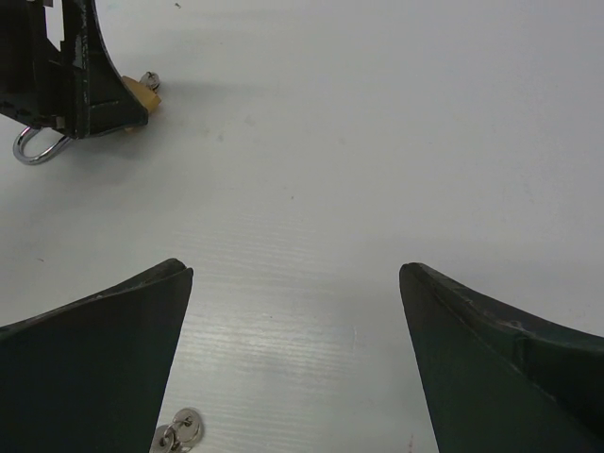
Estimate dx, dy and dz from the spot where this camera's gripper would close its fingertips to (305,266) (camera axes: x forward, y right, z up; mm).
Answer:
(132, 7, -14)

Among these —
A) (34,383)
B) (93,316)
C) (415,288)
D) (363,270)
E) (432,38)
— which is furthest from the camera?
(432,38)

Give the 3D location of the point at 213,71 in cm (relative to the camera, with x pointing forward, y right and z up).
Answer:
(38.6, -9.0, 16.0)

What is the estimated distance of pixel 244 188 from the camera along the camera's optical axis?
31.8 centimetres

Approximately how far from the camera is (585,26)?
38.3cm

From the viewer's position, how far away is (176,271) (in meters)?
0.134

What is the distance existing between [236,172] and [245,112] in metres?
0.069

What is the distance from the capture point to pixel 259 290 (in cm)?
27.6

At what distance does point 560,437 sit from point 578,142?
33.9 centimetres

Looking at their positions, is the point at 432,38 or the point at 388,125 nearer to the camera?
the point at 388,125

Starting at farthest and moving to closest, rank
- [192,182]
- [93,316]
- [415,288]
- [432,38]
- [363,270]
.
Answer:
[432,38] > [192,182] > [363,270] > [415,288] > [93,316]

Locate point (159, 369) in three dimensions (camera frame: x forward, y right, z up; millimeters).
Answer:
(118, -45, -47)

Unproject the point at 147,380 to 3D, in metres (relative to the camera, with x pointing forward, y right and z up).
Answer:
(0.110, -0.045, -0.047)

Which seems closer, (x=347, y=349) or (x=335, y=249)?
(x=347, y=349)

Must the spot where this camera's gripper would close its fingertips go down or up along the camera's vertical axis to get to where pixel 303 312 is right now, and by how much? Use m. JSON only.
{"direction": "down", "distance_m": 0.045}

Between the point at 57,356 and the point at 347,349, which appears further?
the point at 347,349

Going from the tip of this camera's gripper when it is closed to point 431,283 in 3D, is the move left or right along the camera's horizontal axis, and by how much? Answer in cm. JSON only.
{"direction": "right", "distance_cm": 4.4}

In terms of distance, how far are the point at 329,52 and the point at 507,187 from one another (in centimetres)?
22.2

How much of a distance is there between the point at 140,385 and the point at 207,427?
157 mm

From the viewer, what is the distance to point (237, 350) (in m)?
0.257

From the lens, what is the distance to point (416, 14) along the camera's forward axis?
1.340 feet

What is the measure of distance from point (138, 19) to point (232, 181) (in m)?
0.270

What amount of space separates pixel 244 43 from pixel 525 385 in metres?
0.416

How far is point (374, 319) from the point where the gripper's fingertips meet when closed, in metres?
0.133

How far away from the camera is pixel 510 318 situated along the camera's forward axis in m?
0.086

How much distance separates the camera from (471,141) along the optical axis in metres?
0.325

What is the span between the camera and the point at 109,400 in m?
0.088
